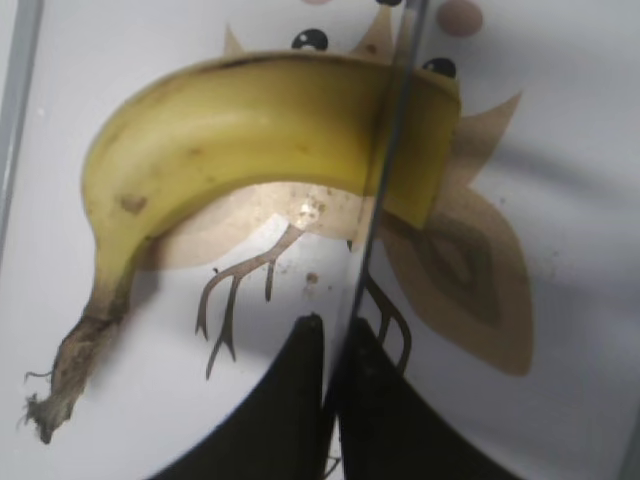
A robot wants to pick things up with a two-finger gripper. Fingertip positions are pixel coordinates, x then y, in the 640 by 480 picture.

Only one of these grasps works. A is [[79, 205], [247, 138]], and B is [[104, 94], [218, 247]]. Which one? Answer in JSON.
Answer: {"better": "B", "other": "finger_hits_object"}

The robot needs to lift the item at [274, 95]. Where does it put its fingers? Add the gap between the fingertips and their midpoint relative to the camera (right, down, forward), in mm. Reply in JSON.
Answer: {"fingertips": [[101, 95], [209, 252]], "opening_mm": 54, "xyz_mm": [-48, -14, 142]}

